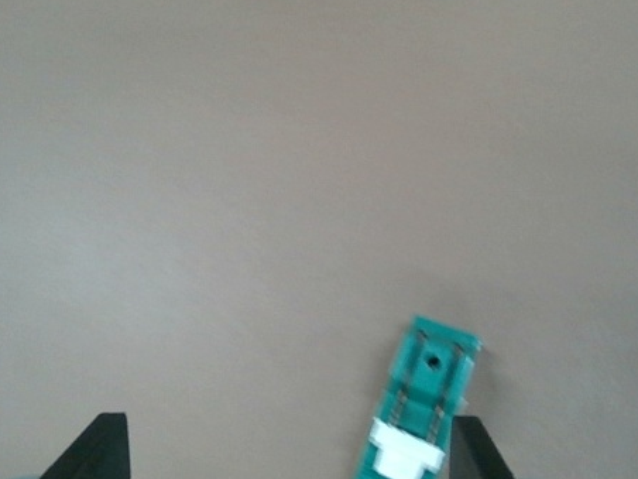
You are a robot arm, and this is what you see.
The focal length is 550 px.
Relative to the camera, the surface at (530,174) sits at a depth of 39.4 cm.
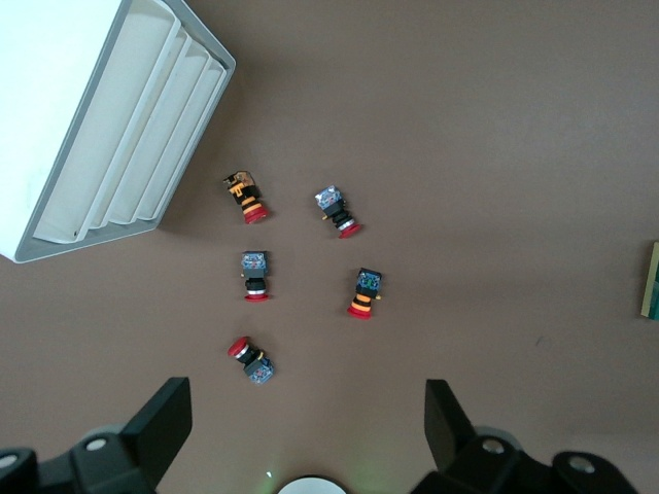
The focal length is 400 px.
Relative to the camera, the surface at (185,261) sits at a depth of 64.7 cm.
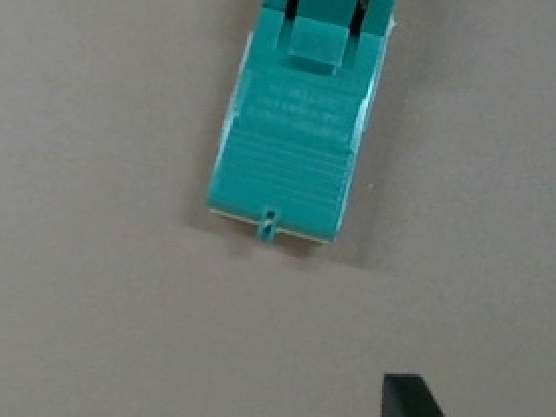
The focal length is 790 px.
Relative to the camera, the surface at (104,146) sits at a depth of 28.2 cm.
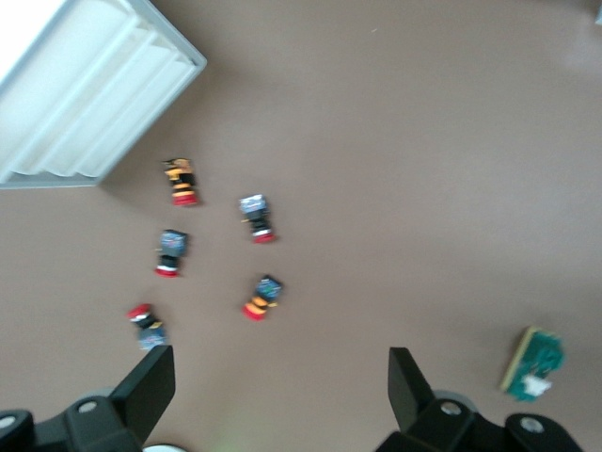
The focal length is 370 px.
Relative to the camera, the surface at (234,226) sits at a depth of 63.0 cm.
